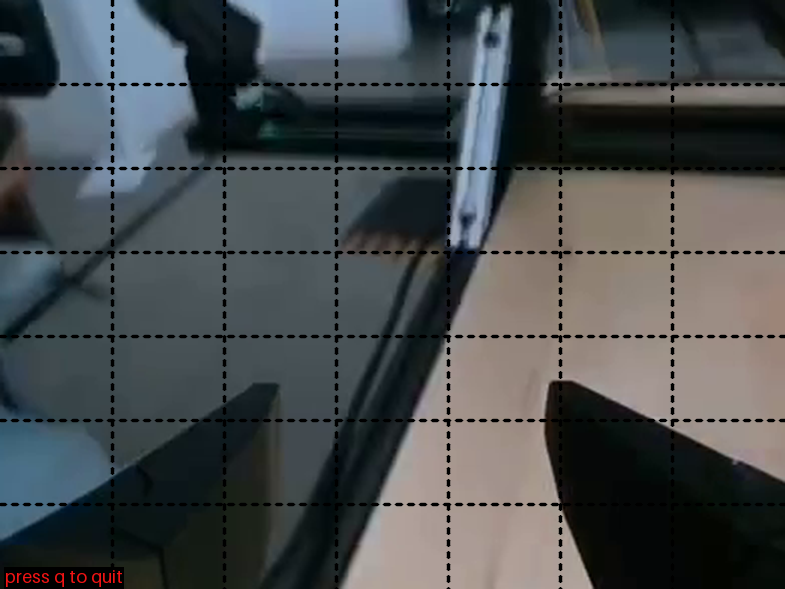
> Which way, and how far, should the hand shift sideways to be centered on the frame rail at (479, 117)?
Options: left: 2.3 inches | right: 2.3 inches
right: 2.3 inches
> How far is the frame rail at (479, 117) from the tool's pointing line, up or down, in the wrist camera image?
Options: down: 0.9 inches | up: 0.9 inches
up: 0.9 inches
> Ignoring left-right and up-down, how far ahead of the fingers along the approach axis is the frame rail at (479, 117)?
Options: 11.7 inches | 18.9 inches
11.7 inches
